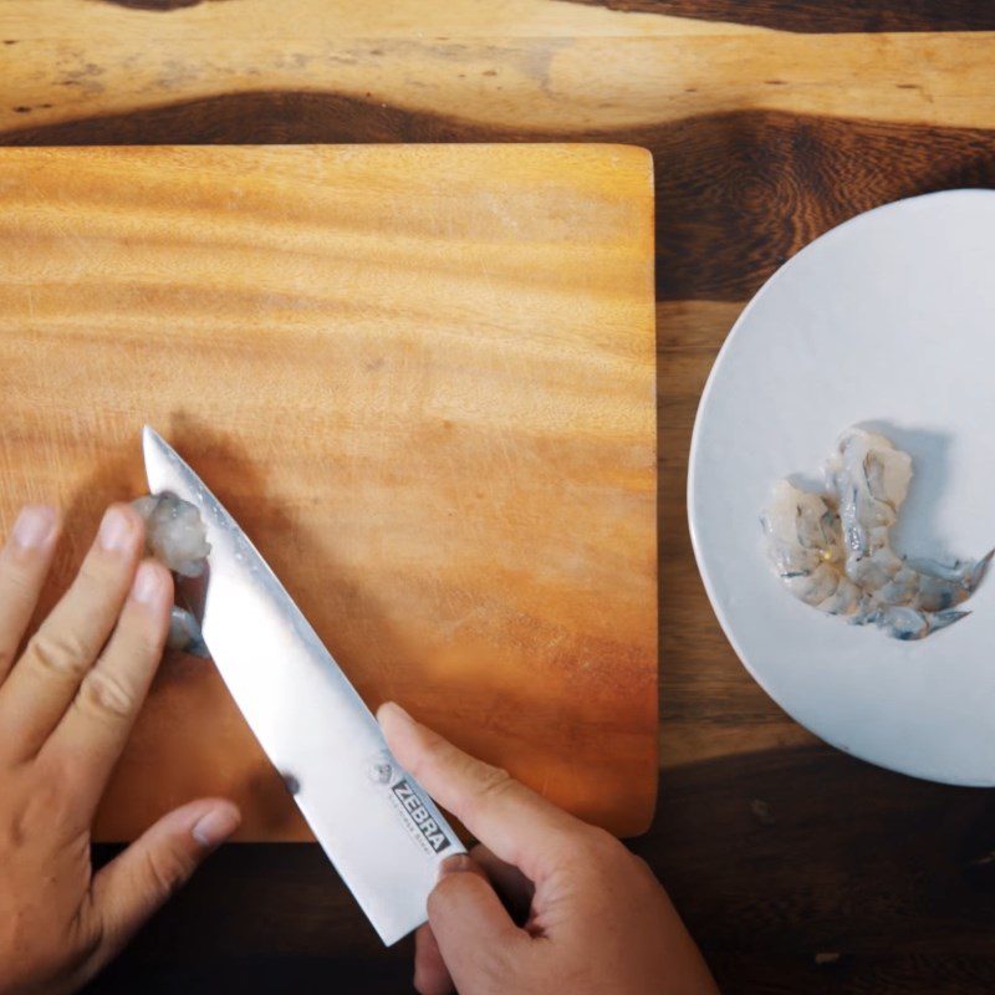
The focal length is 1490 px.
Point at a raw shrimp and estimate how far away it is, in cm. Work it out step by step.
Position in the image: (861, 545)
Opposite edges: (784, 480), (943, 627)
Apparent size = √((943 − 784)² + (627 − 480)²) = 217 px
Actual size ≈ 7.2 cm
Distance from the camera = focal length × actual size ÷ apparent size = 1490 × 7.2 ÷ 217 = 49.4 cm
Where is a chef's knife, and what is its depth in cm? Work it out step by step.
Position in the image: (310, 721)
Opposite edges: (146, 427), (422, 919)
Apparent size = √((422 − 146)² + (919 − 427)²) = 564 px
Actual size ≈ 18.6 cm
Distance from the camera = focal length × actual size ÷ apparent size = 1490 × 18.6 ÷ 564 = 49.1 cm
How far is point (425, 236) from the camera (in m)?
0.502
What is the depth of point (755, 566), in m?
0.492
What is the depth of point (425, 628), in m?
0.505
